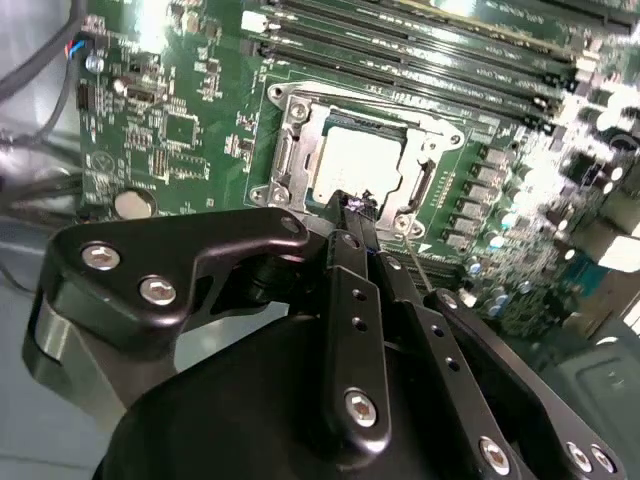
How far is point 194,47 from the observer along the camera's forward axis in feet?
0.605

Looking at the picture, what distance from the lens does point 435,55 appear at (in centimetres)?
18.3

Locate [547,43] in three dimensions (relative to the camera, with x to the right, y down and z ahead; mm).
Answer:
(105, -90, 180)

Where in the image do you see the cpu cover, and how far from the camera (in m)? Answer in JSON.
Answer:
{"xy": [299, 135], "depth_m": 0.201}

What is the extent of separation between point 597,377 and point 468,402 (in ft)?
0.582

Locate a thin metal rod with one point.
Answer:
(421, 271)

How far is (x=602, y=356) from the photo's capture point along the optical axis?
0.689ft

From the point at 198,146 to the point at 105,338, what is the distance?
15.7 cm

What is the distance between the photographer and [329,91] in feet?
0.627

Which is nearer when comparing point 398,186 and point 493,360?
point 493,360

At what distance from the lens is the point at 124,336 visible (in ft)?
0.218

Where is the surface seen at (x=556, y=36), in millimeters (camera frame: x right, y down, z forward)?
(109, -93, 180)

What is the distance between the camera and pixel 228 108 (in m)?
0.198

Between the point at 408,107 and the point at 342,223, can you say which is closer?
the point at 342,223

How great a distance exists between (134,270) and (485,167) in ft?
0.609

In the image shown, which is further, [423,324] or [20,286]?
[20,286]

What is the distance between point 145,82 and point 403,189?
13.9 centimetres

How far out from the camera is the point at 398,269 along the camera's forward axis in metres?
0.125

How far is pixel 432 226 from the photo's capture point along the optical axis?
23.0 cm
